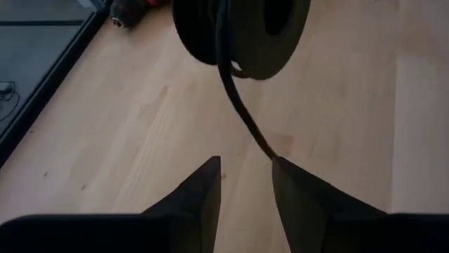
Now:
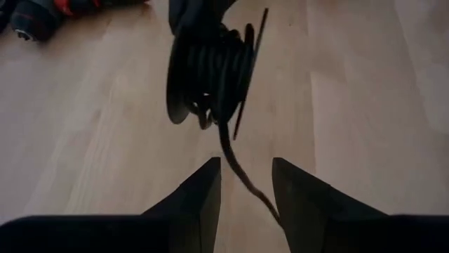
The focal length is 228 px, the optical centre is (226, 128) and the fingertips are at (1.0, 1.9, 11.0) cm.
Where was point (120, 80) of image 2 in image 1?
[187, 61]
